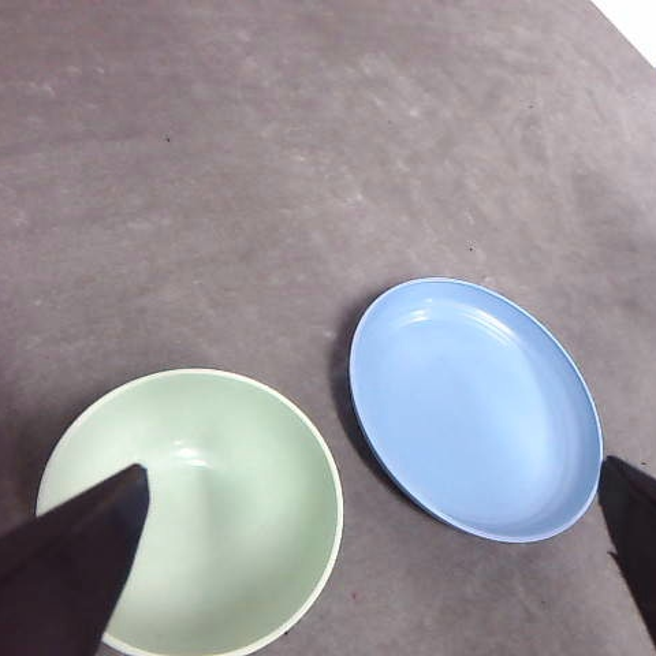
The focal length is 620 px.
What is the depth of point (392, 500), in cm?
38.4
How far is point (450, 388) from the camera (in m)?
0.444
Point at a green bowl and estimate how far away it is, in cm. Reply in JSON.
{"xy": [237, 552], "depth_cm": 33.2}
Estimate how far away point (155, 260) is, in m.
0.409
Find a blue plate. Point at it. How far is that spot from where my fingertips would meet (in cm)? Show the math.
Where the fingertips would meet: at (381, 477), depth ≈ 12.3 cm
Blue plate: at (477, 410), depth ≈ 44.3 cm
Forward = object depth - fingertip depth = 44.3 - 12.3 = 32.0 cm
Right of the fingertips ≈ 7.1 cm
Down from the fingertips ≈ 2.9 cm
Distance = √(forward² + right² + down²) = √(32.0² + 7.1² + 2.9²) = 32.9 cm
